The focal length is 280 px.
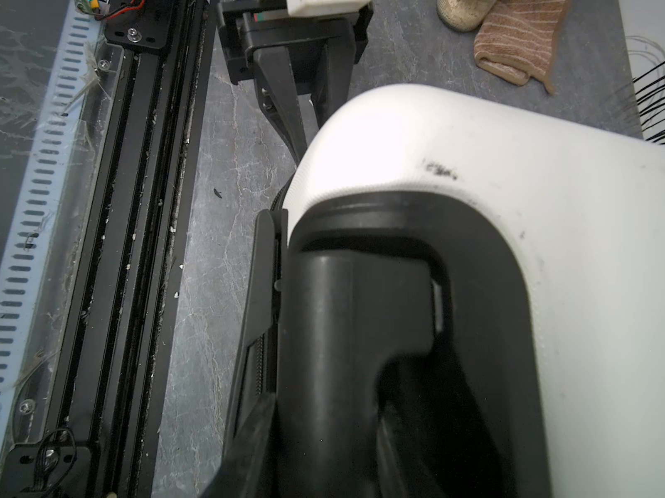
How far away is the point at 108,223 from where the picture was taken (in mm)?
300

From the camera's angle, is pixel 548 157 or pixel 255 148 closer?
pixel 548 157

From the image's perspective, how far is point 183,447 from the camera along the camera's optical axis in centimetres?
27.7

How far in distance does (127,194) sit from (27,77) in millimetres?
169

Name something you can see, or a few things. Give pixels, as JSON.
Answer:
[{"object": "black recessed handle", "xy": [318, 309]}]

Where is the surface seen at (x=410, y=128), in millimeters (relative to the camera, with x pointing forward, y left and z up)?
(89, -24, 36)

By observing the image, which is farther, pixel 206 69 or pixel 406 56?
pixel 406 56

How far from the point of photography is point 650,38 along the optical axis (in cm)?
51.3

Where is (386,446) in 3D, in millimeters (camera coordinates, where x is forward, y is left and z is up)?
(69, -13, -45)

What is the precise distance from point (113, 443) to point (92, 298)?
0.450 ft

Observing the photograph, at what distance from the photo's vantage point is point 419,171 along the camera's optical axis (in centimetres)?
8.2

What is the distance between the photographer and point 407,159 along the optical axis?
0.084m

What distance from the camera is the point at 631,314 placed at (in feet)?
0.269

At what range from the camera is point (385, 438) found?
2.75 inches

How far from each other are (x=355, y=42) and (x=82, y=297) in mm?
341

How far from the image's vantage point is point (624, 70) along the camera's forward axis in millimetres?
522

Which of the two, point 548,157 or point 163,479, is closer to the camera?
point 548,157

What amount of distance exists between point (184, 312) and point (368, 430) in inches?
11.37
